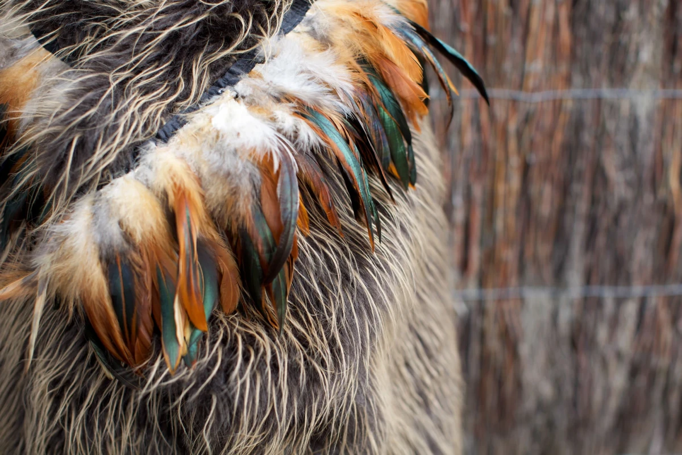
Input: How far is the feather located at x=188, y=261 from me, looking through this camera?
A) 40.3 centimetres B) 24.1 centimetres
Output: A) 40.3 centimetres
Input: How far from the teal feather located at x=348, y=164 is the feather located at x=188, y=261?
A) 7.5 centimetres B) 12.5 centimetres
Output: B) 12.5 centimetres
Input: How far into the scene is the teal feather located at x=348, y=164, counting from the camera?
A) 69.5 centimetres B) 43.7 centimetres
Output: B) 43.7 centimetres
